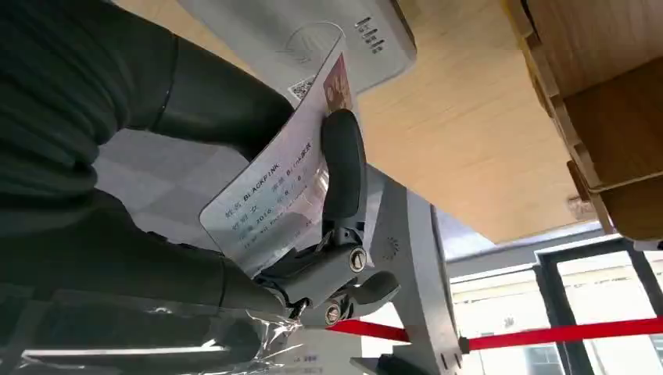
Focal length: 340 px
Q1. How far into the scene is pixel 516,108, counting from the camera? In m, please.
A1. 0.278 m.

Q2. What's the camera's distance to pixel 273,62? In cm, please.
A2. 19.3 cm.

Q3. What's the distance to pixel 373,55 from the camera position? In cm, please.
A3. 19.1 cm.

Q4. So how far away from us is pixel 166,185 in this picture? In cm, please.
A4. 202.2 cm.

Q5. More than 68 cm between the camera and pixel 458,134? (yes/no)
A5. No.

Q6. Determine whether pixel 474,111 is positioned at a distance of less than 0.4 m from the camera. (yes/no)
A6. Yes.

